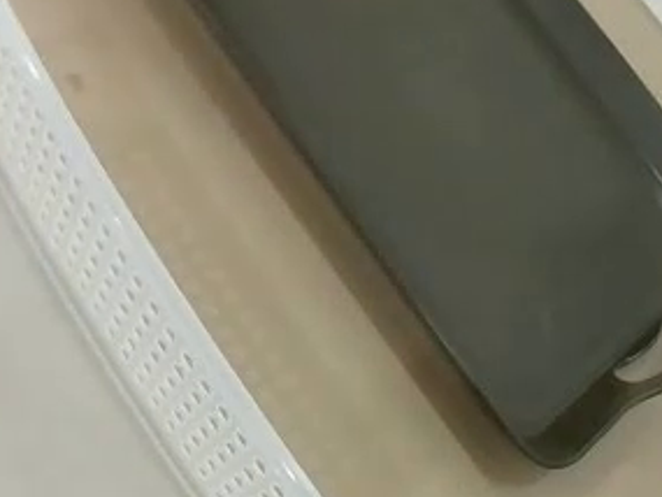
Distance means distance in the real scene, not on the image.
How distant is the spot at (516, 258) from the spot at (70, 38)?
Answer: Around 28 cm, point to point.
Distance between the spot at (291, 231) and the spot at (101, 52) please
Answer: Close to 14 cm.
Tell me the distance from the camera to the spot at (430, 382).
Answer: It's about 42 cm away.
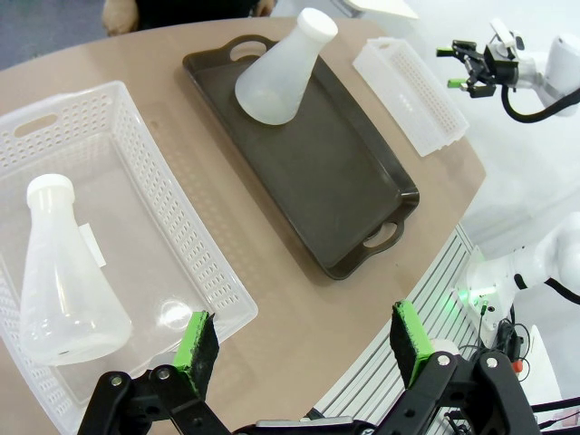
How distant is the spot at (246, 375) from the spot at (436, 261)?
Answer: Around 64 cm, point to point.
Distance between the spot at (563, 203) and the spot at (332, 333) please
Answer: Close to 148 cm.
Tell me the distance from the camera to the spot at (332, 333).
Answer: It's about 41 cm away.
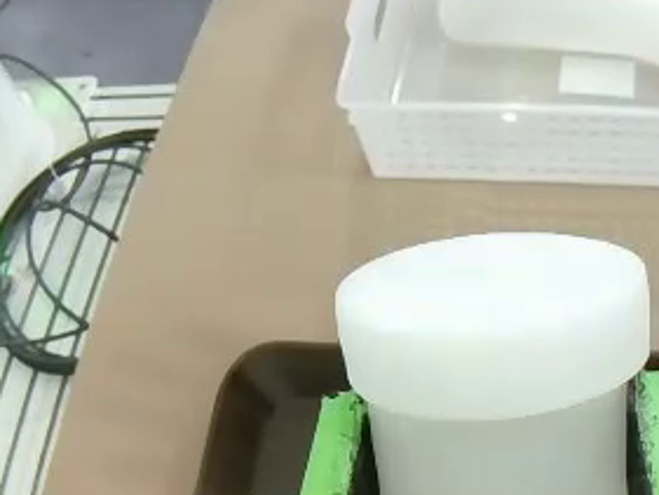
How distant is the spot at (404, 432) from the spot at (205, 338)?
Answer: Around 36 cm, point to point.
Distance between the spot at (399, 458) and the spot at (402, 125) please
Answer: Close to 35 cm.
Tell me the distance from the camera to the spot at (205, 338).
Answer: It's about 48 cm away.
